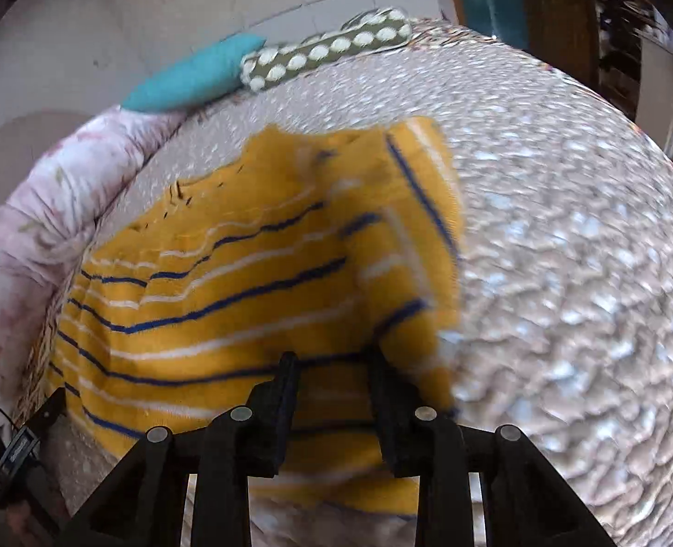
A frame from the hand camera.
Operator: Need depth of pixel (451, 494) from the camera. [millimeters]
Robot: 43
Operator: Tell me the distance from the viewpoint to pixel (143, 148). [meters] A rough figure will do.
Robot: 0.58
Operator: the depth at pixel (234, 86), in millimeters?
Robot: 658
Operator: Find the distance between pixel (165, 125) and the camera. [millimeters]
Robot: 643
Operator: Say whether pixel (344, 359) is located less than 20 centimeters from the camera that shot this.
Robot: Yes.
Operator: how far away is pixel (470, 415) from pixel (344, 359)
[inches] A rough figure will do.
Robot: 2
